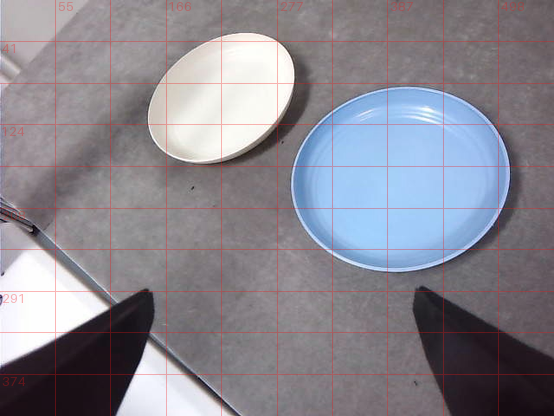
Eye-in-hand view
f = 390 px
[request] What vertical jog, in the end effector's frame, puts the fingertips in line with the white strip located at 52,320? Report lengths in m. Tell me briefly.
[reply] Around 0.211 meters down, I think.
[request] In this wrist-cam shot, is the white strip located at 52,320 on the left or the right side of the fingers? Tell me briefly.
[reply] It's left for the white strip located at 52,320.
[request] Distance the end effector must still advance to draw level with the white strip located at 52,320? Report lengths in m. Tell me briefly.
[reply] The white strip located at 52,320 is 0.268 meters ahead.
